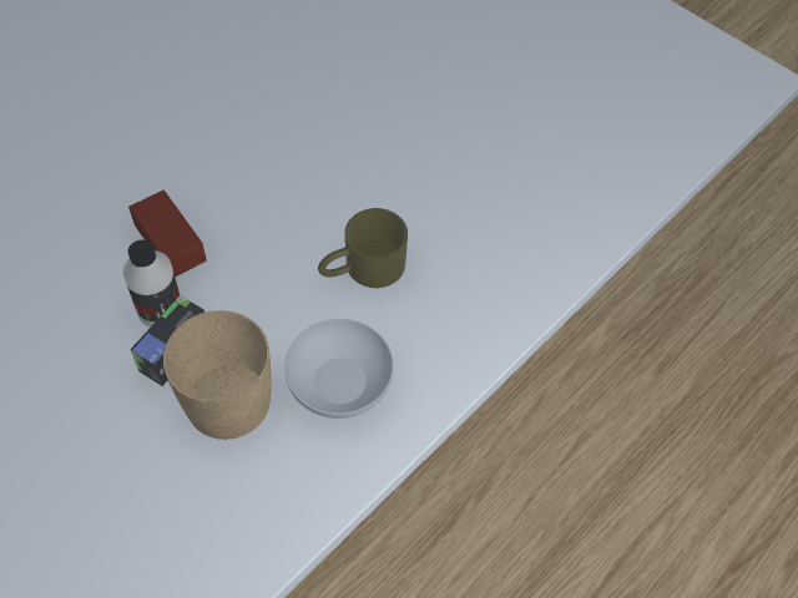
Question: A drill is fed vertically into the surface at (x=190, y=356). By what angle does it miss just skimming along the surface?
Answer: 5°.

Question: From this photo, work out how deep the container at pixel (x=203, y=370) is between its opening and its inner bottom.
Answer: 10.9 centimetres.

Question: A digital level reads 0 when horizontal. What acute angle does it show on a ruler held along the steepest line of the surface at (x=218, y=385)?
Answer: 0°.

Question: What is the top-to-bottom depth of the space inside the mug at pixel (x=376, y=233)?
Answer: 6.4 centimetres.

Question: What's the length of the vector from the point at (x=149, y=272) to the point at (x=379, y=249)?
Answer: 30.7 centimetres.

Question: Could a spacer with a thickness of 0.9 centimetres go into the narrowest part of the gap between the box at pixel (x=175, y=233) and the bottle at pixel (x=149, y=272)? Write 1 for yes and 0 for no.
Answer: 1

